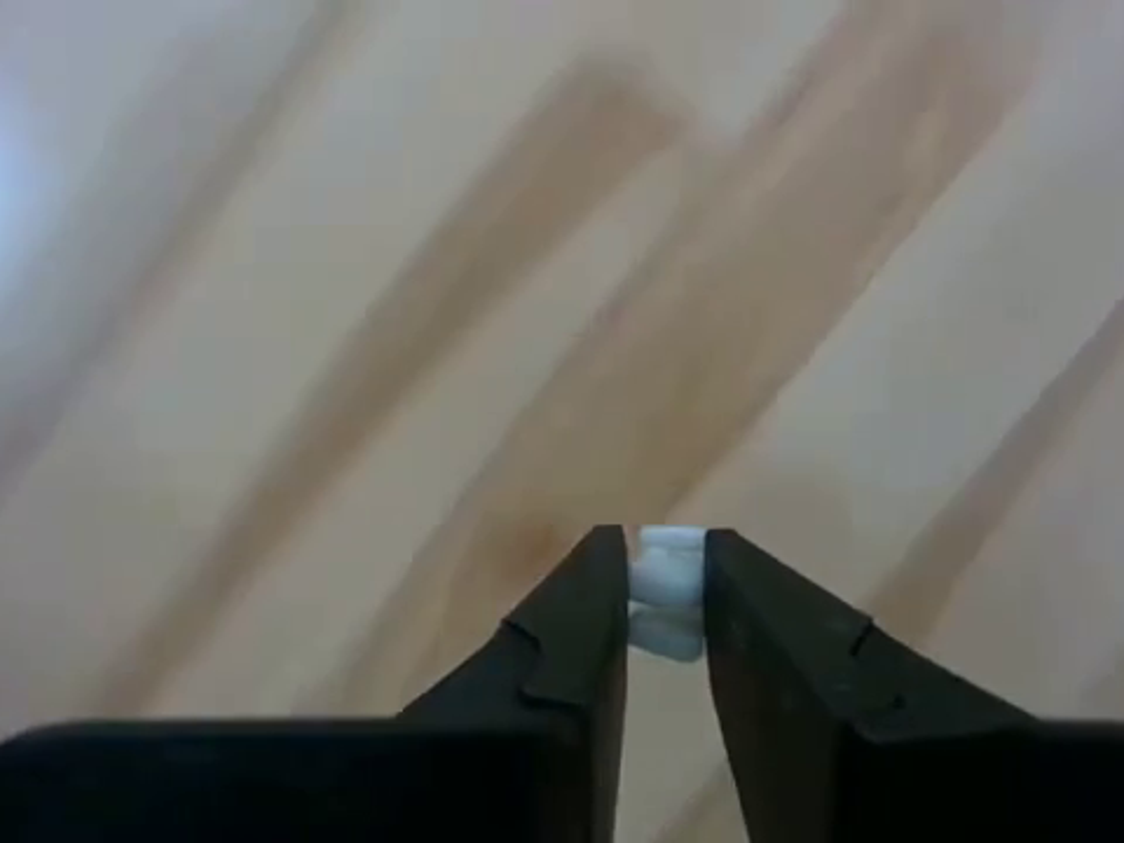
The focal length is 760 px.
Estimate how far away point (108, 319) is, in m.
0.193
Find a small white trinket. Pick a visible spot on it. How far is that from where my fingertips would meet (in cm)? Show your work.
Where the fingertips would meet: pixel (667, 561), depth ≈ 11.0 cm
Small white trinket: pixel (666, 574), depth ≈ 10.7 cm
Forward = object depth - fingertip depth = 10.7 - 11.0 = -0.3 cm
Right of the fingertips ≈ 0.0 cm
Down from the fingertips ≈ 0.2 cm
Total distance = sqrt(forward^2 + right^2 + down^2) = sqrt((-0.3)^2 + 0.0^2 + 0.2^2) = 0.4 cm
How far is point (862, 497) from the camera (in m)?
0.169
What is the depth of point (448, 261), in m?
0.181
